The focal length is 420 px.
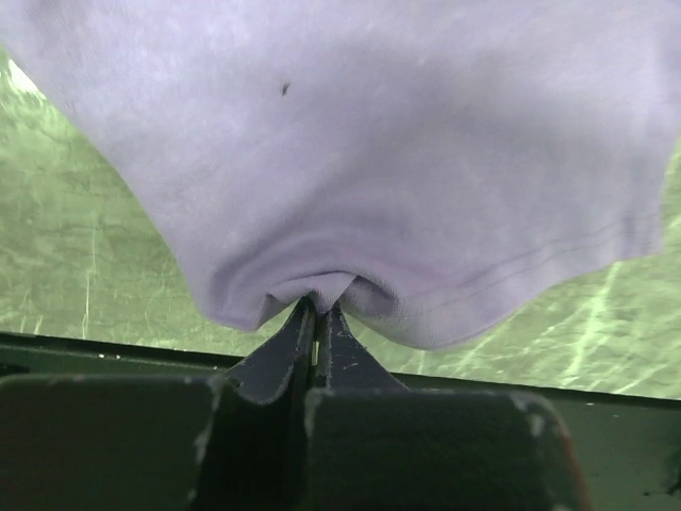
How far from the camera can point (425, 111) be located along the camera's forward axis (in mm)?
143

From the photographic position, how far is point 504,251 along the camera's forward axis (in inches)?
6.99

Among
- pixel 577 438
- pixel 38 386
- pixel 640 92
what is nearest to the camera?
pixel 38 386

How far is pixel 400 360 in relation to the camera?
204mm

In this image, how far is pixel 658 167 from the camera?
0.168m

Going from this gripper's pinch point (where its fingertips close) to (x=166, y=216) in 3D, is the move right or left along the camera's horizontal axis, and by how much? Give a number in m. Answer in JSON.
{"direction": "left", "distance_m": 0.055}

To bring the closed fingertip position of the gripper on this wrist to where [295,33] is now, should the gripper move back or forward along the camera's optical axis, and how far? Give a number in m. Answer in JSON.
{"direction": "back", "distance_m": 0.024}

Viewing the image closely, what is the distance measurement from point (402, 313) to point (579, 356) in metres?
0.115

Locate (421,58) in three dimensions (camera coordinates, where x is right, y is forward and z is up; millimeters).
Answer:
(27, 134, 65)

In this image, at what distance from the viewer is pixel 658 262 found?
0.197 m

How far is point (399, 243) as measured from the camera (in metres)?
0.166

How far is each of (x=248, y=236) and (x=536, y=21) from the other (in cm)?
12.1

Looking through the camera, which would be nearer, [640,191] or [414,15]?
[414,15]

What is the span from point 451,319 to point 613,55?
11.6 centimetres

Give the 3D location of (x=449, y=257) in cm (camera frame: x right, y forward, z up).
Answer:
(4.6, 17.4, 0.0)

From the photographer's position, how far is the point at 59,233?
0.147 meters

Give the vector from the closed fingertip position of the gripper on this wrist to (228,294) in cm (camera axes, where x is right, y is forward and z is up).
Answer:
(-3.8, 1.6, 0.3)

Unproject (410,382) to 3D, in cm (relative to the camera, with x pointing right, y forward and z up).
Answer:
(3.6, 21.3, -6.4)

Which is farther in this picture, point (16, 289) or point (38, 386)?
point (16, 289)

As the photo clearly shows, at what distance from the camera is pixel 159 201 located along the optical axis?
0.144 metres

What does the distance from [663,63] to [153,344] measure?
0.737 feet

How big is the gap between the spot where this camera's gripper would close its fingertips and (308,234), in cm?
2.9

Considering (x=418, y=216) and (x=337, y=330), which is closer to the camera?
(x=337, y=330)

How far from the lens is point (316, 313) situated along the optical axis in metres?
0.127

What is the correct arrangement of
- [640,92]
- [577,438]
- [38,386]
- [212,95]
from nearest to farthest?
[38,386]
[212,95]
[640,92]
[577,438]

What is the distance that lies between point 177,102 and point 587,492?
0.354 m

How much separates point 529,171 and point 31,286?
196 millimetres
